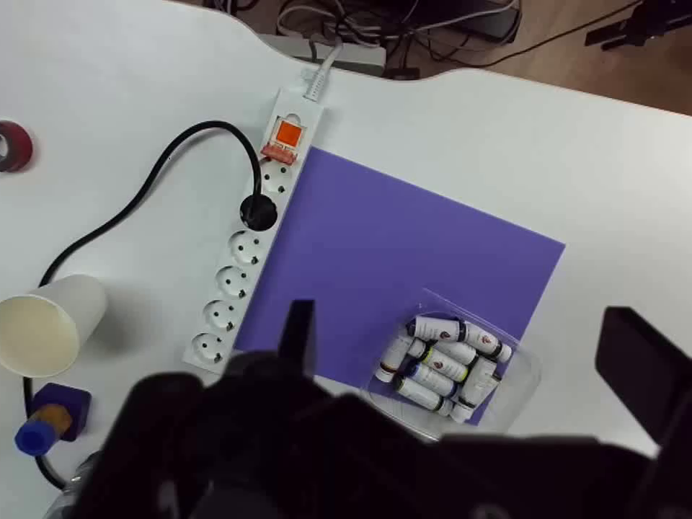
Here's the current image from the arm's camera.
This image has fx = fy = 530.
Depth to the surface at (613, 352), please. Around 15.0 centimeters.
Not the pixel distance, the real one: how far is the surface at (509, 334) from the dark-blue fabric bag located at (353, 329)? I can't find the dark-blue fabric bag in this picture.
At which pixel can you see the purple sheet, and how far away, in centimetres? (387, 238), 60.9 centimeters
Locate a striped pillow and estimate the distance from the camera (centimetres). This photo doesn't show any striped pillow.
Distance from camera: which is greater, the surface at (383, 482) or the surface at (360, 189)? The surface at (360, 189) is farther.
